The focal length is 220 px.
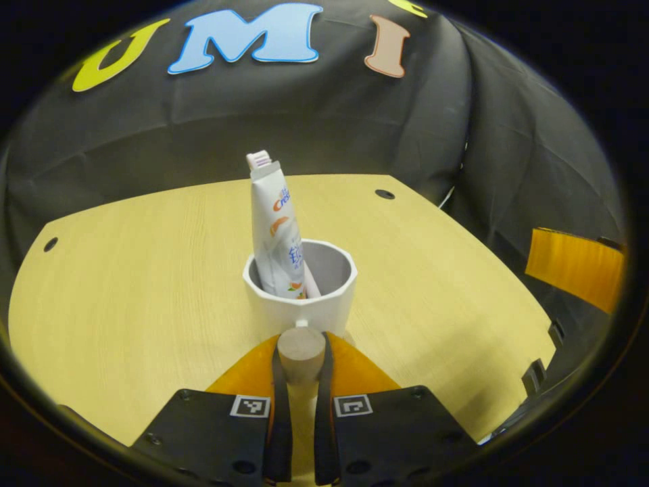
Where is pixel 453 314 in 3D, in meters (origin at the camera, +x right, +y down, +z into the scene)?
(0.200, 0.117, 0.270)

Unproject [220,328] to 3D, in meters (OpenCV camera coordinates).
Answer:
(-0.116, 0.110, 0.209)

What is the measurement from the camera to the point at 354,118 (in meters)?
0.531

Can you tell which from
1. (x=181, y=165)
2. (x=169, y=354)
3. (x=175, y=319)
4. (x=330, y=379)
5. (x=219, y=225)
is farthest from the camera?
(x=181, y=165)

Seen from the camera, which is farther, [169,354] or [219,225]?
[219,225]

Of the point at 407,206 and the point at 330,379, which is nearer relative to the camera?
the point at 330,379

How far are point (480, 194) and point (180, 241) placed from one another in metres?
0.889

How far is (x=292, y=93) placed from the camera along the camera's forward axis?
443 mm

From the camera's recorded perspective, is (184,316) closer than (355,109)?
Yes

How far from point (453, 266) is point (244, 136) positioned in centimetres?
59.9

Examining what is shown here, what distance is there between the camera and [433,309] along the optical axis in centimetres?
27.3

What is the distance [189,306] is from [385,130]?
724 millimetres

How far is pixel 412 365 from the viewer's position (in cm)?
19.8

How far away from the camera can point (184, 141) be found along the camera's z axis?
42.1 cm

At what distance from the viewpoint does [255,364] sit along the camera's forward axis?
9.7 cm

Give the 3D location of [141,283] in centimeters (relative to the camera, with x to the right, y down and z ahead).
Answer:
(-26.3, 6.5, 22.6)

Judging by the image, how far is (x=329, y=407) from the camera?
63 millimetres

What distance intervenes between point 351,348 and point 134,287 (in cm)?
30.5

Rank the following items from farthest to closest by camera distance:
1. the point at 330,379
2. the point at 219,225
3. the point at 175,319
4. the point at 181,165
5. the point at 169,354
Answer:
1. the point at 181,165
2. the point at 219,225
3. the point at 175,319
4. the point at 169,354
5. the point at 330,379

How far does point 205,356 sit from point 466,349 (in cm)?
33.3

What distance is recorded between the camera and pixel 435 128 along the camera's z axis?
2.021ft

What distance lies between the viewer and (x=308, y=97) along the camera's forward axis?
0.464 meters

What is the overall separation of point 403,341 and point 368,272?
0.419 feet
